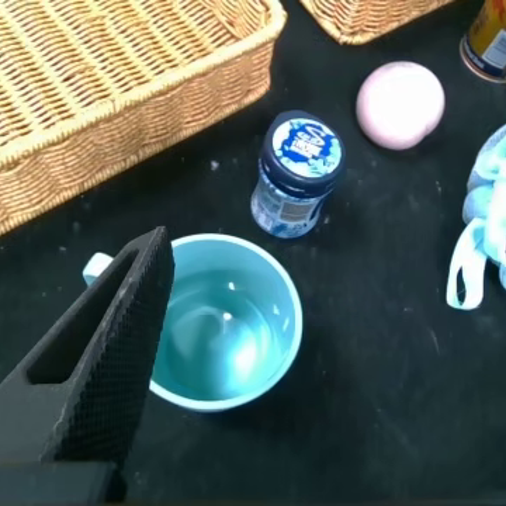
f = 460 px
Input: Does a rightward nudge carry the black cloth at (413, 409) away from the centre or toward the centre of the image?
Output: Away from the centre.
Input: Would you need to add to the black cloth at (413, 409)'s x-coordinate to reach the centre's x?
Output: No.
